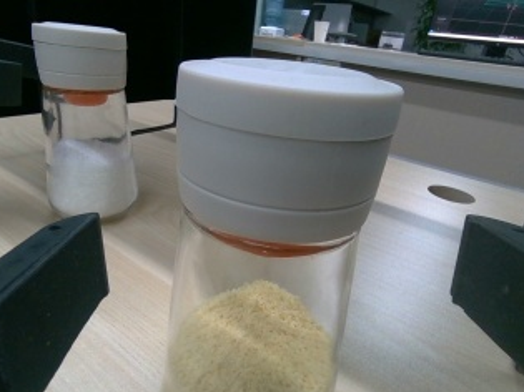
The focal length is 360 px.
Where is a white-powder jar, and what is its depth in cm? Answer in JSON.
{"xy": [84, 125], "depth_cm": 25.3}
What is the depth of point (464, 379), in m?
0.180
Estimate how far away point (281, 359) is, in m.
0.099
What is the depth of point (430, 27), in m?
1.867
